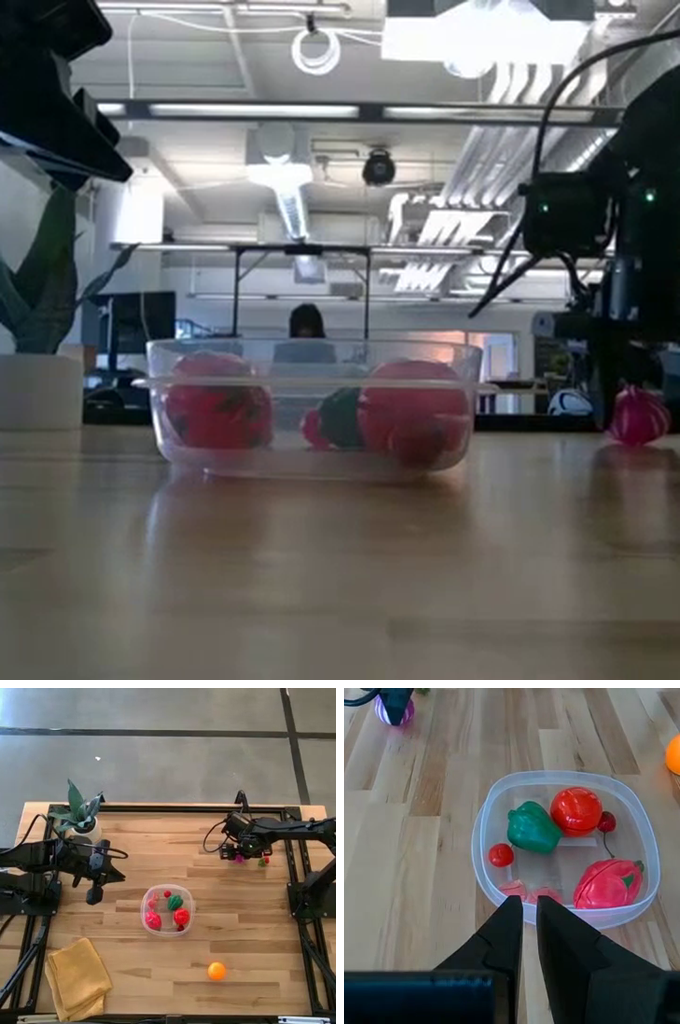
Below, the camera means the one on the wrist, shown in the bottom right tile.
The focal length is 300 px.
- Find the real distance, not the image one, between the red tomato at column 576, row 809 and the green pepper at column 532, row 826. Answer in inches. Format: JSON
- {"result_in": 2.0}
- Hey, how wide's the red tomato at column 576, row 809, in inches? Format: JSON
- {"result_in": 2.1}
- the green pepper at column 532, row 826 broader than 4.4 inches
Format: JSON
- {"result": false}
